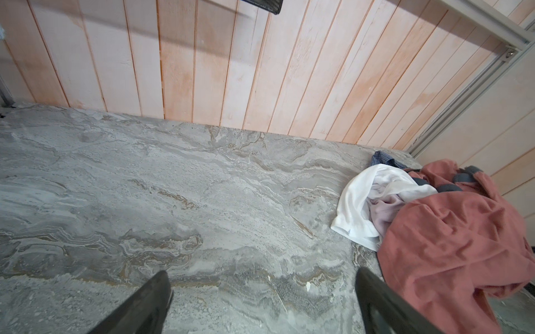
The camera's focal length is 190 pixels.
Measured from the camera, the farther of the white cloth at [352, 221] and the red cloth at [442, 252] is the white cloth.
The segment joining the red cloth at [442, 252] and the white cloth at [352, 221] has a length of 0.13 m.
